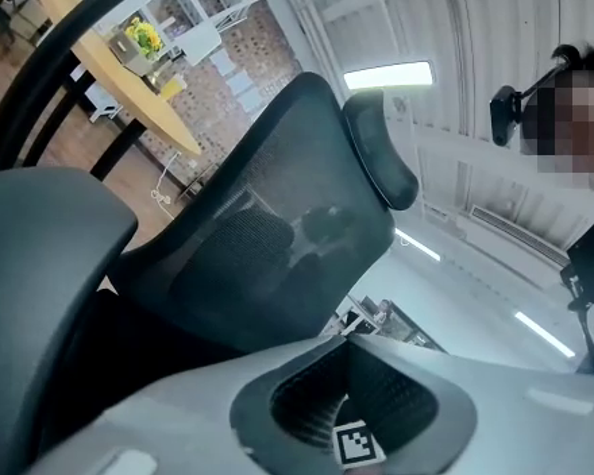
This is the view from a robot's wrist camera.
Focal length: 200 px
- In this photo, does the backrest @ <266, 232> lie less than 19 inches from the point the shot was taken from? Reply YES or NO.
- YES
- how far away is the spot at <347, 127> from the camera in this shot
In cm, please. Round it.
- 40 centimetres
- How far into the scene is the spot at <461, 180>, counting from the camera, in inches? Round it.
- 78 inches
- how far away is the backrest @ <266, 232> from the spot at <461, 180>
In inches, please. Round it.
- 108 inches
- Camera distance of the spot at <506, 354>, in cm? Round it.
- 206 centimetres
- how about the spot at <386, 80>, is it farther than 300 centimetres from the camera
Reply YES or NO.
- NO
